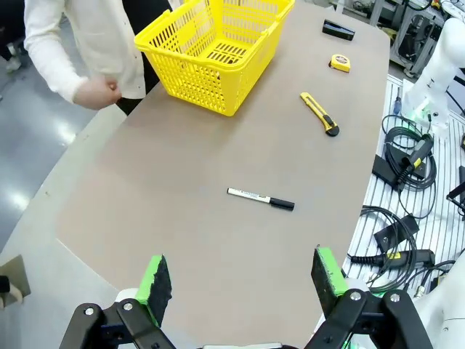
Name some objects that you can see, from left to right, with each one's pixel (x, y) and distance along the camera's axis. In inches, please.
1. yellow plastic basket: [211, 54]; 28.5 in
2. black and white marker: [277, 203]; 20.1 in
3. yellow utility knife: [331, 128]; 23.2 in
4. yellow tape measure: [339, 62]; 26.9 in

